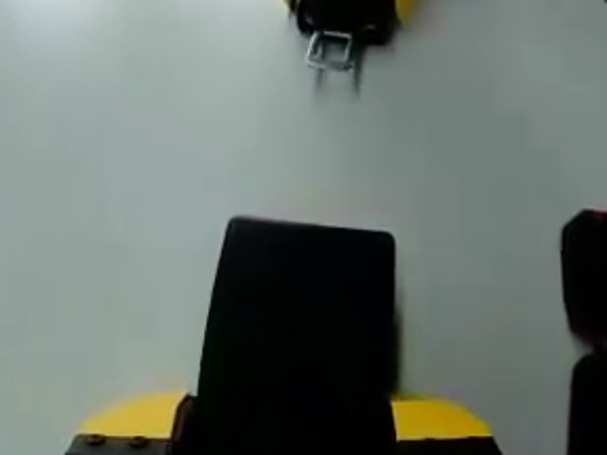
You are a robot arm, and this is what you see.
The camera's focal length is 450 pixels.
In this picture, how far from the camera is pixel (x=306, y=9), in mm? It's about 209 millimetres away.
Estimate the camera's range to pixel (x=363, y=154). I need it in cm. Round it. Its depth is about 18 centimetres.
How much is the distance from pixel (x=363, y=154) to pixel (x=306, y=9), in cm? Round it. Just about 9 centimetres.
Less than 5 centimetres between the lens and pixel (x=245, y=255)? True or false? False.
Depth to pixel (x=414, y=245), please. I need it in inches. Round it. 6 inches or so.
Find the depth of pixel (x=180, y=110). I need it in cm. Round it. Estimated at 19 centimetres.
